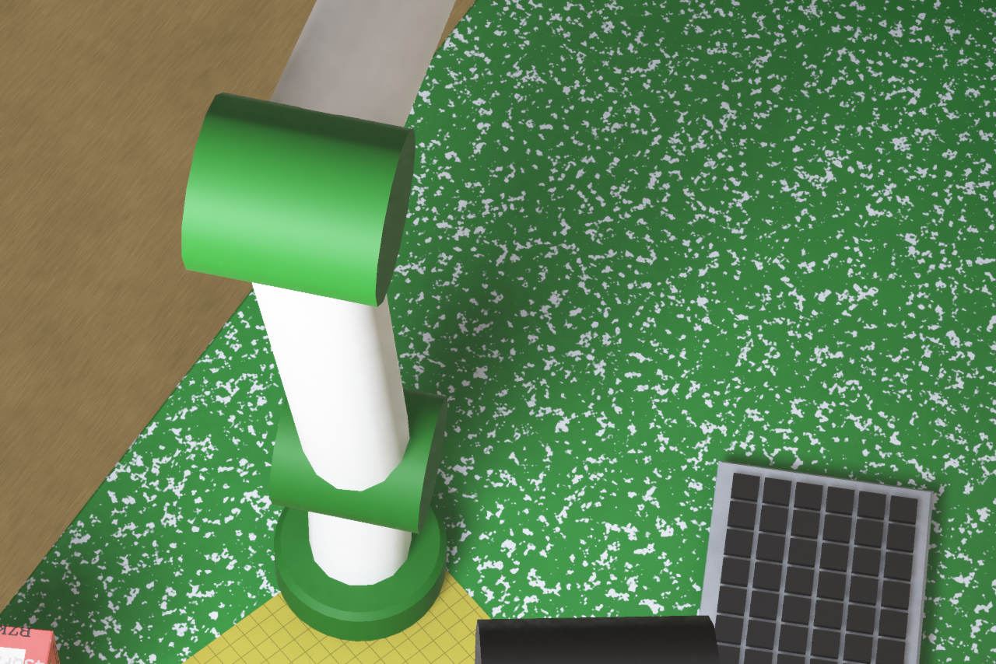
the point at (373, 127) camera range: 1.3 m
distance camera to the point at (147, 337): 2.6 m
distance camera to the point at (904, 309): 2.0 m
